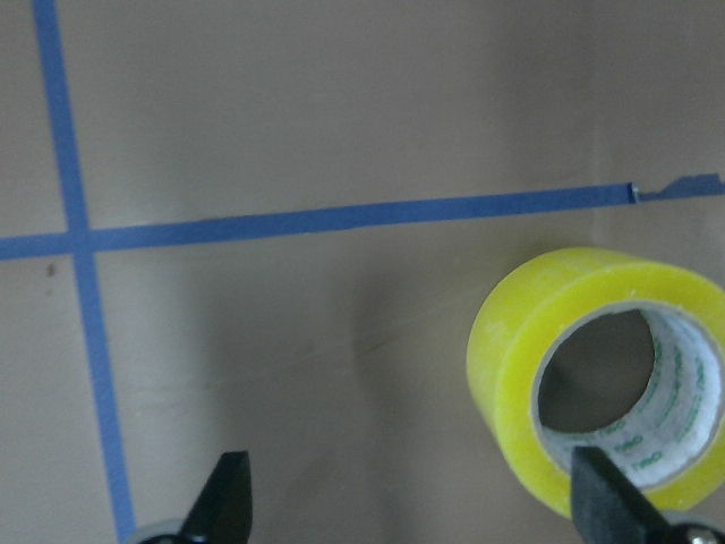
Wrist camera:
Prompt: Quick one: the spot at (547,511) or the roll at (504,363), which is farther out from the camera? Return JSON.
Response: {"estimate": "spot at (547,511)"}

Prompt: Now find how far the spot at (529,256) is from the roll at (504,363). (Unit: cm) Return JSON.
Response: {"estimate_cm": 6.3}

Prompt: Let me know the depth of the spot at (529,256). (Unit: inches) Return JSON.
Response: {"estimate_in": 9.6}

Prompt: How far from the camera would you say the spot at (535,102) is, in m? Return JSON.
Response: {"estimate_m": 0.233}

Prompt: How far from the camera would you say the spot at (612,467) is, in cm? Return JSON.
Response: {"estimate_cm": 13.0}

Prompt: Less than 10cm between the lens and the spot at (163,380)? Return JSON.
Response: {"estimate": false}

